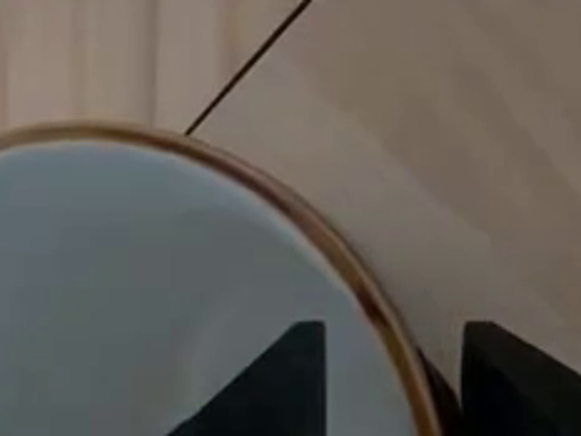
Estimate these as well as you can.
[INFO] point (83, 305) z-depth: 128 millimetres.
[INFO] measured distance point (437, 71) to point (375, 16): 25 millimetres.
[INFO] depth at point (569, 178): 191 millimetres.
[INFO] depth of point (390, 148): 205 millimetres.
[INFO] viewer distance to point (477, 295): 194 millimetres.
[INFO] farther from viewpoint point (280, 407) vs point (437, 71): Point (437, 71).
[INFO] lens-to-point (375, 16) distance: 216 millimetres.
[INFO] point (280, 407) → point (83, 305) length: 58 millimetres.
